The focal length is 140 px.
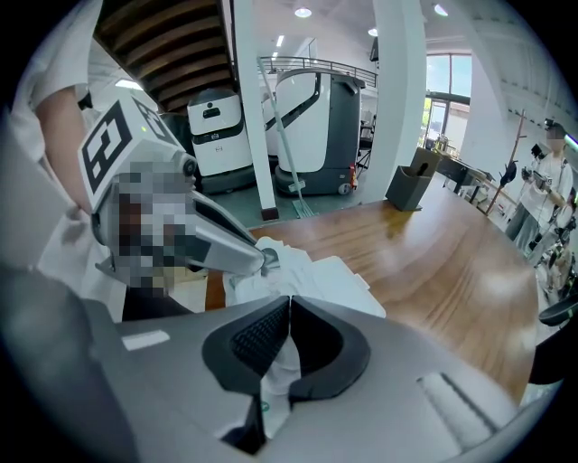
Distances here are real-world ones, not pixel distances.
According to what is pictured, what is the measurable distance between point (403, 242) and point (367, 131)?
1.73 metres

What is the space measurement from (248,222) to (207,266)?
1029 millimetres

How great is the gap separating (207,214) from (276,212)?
0.92 metres

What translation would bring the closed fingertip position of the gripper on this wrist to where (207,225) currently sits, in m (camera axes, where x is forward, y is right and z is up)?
(-0.012, -0.056, 0.056)

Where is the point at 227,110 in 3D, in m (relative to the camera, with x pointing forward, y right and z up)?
(0.960, -0.591, 1.099)

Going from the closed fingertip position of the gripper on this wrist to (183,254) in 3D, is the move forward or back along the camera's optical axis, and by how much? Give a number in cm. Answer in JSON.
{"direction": "back", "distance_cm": 2.4}

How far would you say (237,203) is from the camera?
129.2cm

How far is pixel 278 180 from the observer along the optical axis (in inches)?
47.52

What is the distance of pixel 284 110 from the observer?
32.22 inches

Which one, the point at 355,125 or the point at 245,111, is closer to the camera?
the point at 245,111

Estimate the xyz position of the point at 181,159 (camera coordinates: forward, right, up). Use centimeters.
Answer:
(9.7, -10.0, 6.4)

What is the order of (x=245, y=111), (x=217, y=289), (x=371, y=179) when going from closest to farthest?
(x=217, y=289)
(x=245, y=111)
(x=371, y=179)

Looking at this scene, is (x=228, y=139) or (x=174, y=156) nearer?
(x=174, y=156)

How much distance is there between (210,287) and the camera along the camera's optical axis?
0.592 ft

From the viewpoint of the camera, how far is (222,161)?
123.5cm

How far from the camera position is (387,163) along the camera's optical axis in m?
0.73

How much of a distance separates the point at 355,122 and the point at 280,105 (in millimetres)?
592

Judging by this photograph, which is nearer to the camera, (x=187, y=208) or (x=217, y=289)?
(x=187, y=208)

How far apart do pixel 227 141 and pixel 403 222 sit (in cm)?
149.3

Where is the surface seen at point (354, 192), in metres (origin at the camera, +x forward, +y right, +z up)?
(1.281, 0.646, 0.373)

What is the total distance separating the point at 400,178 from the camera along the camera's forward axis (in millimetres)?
290

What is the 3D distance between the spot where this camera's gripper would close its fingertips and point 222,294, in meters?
0.12

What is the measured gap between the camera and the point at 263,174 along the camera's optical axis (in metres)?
0.82

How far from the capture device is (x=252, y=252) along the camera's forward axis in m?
0.11

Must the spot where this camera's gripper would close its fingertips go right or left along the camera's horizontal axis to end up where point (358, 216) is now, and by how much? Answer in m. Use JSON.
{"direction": "right", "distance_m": 0.162}

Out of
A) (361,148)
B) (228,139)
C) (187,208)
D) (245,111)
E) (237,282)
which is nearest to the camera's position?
(187,208)

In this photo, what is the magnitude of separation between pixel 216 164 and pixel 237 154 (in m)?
0.25
